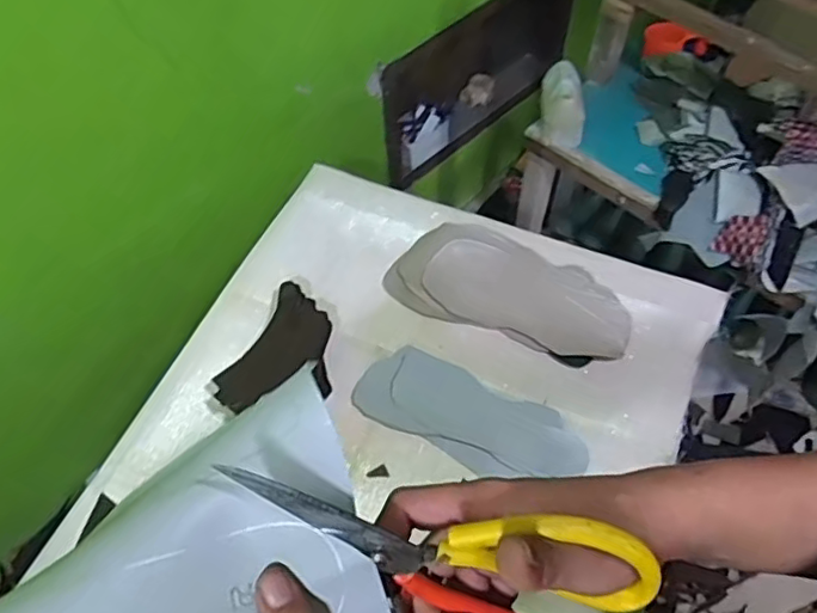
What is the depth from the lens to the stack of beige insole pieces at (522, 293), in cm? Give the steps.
Edge pixels: (398, 257), (631, 334)
True size across the view ≈ 32.6 cm
Size in pixels = √((631 - 398)² + (334 - 257)²) = 245 px
Focal length ≈ 680 px
Distance = focal length · true size / size in pixels = 680 · 32.6 / 245 = 90.5 cm
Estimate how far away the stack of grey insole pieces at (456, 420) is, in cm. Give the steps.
Edge pixels: (363, 373), (582, 473)
True size across the view ≈ 28.6 cm
Size in pixels = √((582 - 363)² + (473 - 373)²) = 241 px
Distance = focal length · true size / size in pixels = 680 · 28.6 / 241 = 80.7 cm
